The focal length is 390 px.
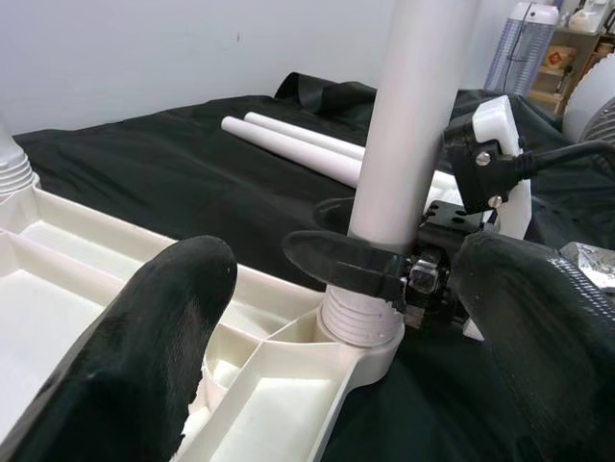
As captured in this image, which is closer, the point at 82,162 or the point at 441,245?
the point at 441,245

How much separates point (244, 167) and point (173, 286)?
434 millimetres

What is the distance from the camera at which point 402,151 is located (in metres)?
0.189

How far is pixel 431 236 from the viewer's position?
7.95 inches

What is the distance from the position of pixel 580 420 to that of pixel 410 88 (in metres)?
0.151

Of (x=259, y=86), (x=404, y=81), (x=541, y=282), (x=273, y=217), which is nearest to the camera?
(x=541, y=282)

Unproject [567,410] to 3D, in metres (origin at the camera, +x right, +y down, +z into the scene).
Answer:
(0.041, 0.029, 0.063)

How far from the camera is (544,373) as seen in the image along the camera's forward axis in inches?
2.64

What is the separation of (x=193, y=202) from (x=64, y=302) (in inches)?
6.23

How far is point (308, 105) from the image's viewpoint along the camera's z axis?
2.404ft

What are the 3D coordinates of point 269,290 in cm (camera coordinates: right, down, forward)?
(-3.0, 4.0, 26.7)

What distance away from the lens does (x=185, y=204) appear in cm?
39.5

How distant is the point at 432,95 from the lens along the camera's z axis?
6.99 inches

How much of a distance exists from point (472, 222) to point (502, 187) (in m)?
0.026

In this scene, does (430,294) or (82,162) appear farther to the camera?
(82,162)

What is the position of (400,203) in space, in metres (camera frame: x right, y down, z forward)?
(0.044, -0.014, 0.199)

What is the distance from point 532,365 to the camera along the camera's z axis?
0.070 meters

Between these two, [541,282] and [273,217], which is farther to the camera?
[273,217]

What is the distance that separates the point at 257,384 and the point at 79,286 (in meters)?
0.155

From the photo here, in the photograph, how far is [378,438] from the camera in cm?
22.4

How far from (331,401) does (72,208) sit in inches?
9.75

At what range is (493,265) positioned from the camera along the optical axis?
0.082 meters

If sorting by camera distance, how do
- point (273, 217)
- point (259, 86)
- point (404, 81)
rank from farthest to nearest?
point (259, 86), point (273, 217), point (404, 81)
